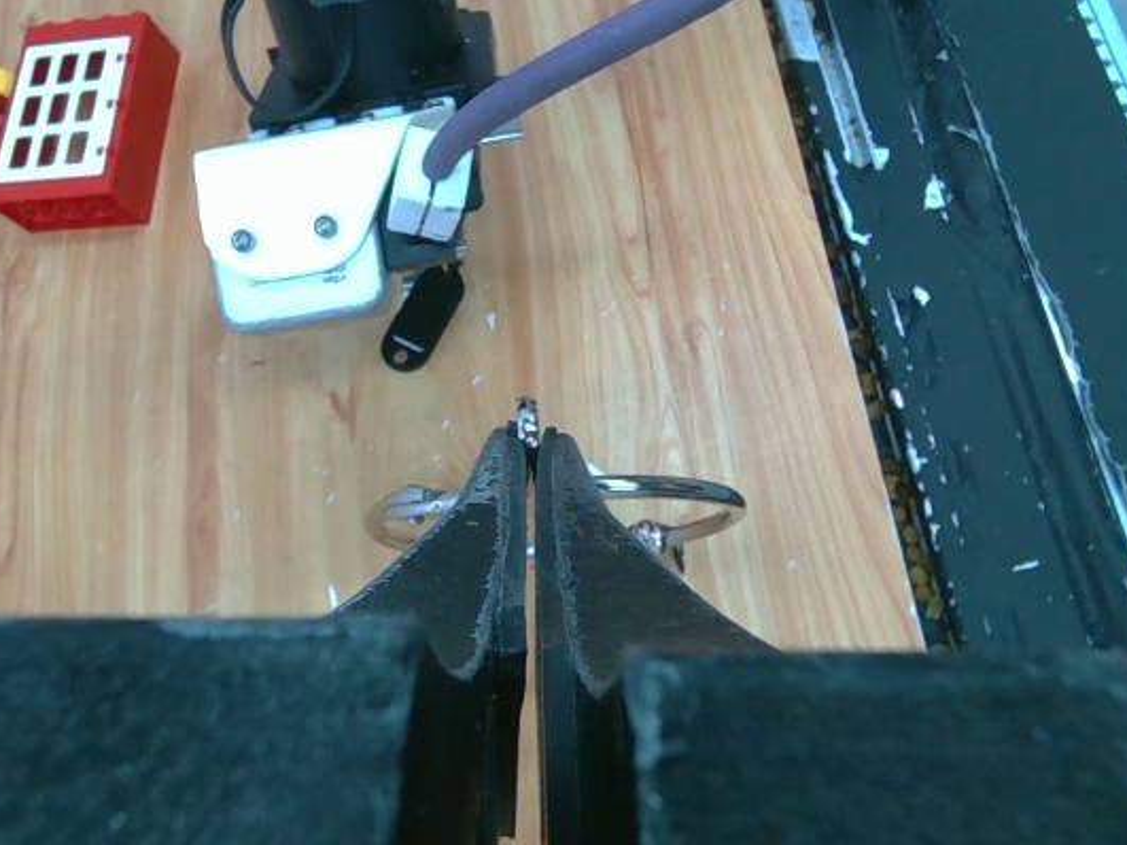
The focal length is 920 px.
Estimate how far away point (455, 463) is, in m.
0.362
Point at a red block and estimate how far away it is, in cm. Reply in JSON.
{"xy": [79, 156], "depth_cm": 40.5}
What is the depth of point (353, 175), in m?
0.213
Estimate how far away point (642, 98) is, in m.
0.403
